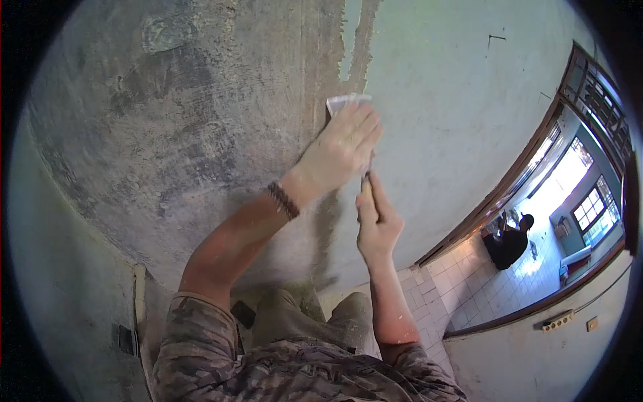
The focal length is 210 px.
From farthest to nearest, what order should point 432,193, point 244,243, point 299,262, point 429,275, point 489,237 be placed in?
point 489,237 > point 429,275 > point 299,262 > point 432,193 > point 244,243

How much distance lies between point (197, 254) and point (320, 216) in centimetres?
31.1

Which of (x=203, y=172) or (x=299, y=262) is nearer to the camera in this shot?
(x=203, y=172)

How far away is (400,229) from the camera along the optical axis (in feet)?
0.913

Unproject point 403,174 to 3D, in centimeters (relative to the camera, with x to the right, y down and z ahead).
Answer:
(19.5, -7.0, 47.2)

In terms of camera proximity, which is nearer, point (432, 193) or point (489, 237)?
point (432, 193)

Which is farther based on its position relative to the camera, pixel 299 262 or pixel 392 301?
pixel 299 262

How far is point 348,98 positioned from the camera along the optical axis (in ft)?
0.874

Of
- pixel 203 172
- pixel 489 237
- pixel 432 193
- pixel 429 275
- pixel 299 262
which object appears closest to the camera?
pixel 203 172

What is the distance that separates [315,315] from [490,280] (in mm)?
2274

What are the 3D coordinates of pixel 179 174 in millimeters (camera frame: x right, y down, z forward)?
(-227, -47, 265)

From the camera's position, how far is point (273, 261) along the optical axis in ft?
2.128

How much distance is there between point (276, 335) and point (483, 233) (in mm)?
2727

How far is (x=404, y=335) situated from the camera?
295 mm

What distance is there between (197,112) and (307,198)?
0.192 meters

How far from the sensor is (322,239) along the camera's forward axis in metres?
0.611

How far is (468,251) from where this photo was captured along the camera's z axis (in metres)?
1.940

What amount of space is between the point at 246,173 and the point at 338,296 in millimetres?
1437

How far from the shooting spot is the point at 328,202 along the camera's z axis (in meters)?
0.473

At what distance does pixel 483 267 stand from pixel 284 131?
104.22 inches

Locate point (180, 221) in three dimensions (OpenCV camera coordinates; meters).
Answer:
(-0.289, 0.036, 0.345)

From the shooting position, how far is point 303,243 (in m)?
0.594

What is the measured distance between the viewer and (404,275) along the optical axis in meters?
1.707
